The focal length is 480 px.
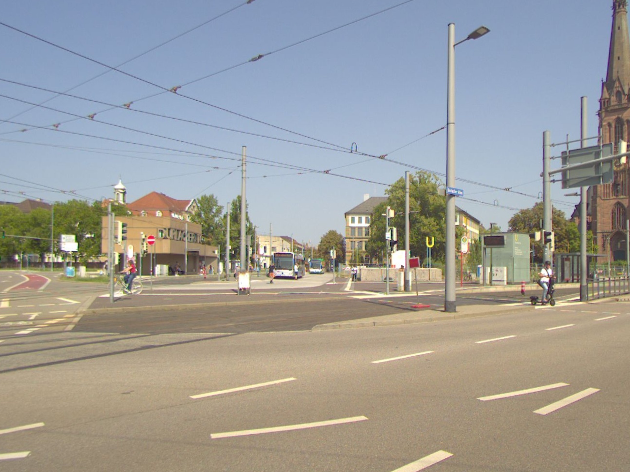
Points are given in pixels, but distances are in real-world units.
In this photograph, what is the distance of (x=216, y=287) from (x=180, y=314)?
48.7 ft

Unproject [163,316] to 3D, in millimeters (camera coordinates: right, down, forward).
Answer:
(-4358, 2252, 13933)

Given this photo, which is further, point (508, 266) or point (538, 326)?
point (508, 266)

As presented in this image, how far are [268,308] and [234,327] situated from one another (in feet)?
16.2

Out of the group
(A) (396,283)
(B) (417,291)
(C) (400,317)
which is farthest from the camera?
(A) (396,283)

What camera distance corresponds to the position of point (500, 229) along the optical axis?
3899 cm

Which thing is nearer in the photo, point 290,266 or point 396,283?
point 396,283

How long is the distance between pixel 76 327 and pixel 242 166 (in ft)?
51.5

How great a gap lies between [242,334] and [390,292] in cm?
1611

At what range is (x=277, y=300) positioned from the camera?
65.8 feet

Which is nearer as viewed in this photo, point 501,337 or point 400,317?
point 501,337

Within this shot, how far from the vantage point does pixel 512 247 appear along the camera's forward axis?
127 ft

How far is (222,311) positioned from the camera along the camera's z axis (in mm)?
15718

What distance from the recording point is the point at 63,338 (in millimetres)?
9869

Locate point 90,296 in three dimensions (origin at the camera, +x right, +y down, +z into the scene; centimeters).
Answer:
(-959, 253, 2083)

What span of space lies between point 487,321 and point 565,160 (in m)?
10.7

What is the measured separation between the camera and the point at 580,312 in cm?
1396

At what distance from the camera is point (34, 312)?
1509cm

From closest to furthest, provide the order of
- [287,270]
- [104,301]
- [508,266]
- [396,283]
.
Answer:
1. [104,301]
2. [396,283]
3. [508,266]
4. [287,270]

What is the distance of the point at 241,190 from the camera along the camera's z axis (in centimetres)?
2603

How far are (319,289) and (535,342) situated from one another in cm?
1744

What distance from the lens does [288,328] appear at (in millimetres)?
11236

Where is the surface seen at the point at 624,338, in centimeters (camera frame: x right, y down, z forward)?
(602, 192, 894)
